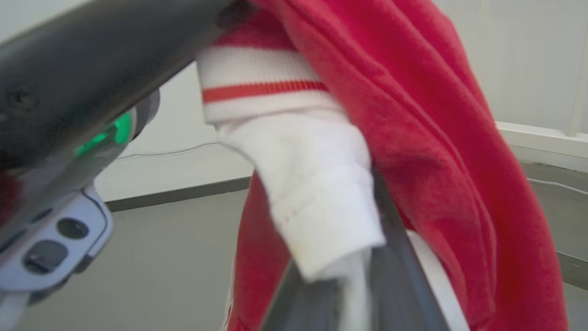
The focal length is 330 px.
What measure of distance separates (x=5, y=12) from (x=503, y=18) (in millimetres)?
1258

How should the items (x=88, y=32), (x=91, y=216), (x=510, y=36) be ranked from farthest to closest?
(x=510, y=36) → (x=91, y=216) → (x=88, y=32)

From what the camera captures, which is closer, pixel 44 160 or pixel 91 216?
pixel 44 160

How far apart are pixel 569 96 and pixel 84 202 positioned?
1.01 m

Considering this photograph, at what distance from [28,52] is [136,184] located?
116.0 centimetres

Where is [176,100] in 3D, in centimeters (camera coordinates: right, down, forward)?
(-34.2, -19.1, 101.3)

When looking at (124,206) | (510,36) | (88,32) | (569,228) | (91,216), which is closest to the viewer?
(88,32)

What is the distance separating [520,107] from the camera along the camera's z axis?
33.11 inches

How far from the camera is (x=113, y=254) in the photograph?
1.03 m

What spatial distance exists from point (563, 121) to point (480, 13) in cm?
42.1

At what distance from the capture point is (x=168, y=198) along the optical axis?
117.8 centimetres

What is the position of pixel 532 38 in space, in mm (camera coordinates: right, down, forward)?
(616, -329, 746)

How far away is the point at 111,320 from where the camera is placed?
81.6cm

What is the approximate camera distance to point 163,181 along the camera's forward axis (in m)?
1.15

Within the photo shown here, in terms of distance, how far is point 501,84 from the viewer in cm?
85.2

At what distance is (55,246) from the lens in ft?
0.36

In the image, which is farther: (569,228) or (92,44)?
(569,228)

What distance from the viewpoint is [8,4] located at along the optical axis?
2.752 ft

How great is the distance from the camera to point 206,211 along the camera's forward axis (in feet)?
3.68

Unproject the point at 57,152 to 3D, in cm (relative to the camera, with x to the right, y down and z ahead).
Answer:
(-5.2, -0.3, 7.9)

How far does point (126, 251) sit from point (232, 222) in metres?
0.31

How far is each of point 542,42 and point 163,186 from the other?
120.6 cm

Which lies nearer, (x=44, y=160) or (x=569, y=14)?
(x=44, y=160)
